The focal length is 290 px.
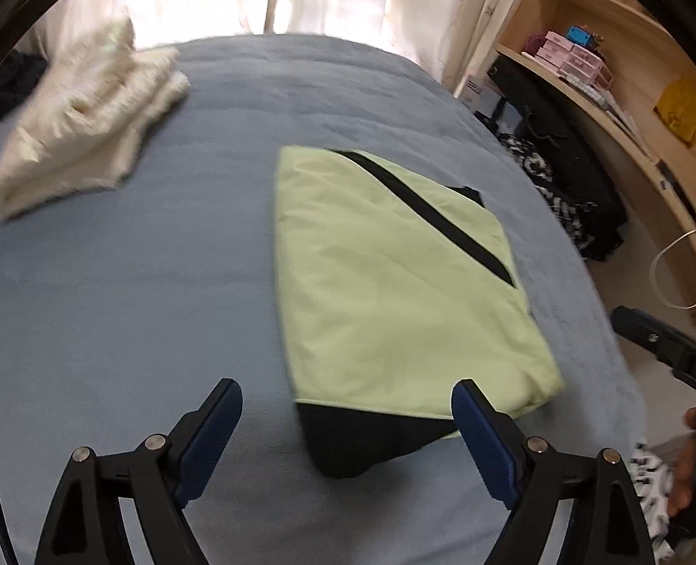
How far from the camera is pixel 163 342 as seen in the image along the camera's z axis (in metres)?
0.211

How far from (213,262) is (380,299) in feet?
0.537

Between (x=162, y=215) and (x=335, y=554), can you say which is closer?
(x=335, y=554)

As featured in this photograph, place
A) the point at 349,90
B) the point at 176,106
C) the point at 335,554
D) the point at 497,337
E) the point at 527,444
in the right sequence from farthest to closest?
the point at 349,90
the point at 176,106
the point at 497,337
the point at 335,554
the point at 527,444

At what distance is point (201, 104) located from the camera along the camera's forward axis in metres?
0.417

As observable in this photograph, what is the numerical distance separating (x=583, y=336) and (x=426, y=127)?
49.7 centimetres

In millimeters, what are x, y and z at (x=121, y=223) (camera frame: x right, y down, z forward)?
(-264, -75, 262)

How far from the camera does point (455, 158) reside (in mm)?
499

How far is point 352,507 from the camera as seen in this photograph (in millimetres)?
175

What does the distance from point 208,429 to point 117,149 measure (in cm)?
39.2

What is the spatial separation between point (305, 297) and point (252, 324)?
55 millimetres

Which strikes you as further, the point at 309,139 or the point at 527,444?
the point at 309,139

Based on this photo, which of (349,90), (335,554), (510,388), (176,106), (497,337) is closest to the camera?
(335,554)

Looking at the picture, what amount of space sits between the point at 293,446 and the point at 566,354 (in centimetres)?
36.3

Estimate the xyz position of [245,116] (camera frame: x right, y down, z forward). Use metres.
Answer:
(-0.172, -0.287, 0.418)

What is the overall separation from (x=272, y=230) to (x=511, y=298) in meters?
0.279

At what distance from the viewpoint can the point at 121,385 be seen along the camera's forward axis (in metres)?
0.179

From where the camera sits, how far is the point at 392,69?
735 mm

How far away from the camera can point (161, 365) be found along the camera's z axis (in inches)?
7.88

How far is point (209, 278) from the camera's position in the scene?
25.5 centimetres

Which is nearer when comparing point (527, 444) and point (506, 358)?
point (527, 444)

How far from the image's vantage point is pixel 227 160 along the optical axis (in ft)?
1.142

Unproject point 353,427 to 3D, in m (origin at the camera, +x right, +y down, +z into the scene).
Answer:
(0.005, 0.102, 0.189)
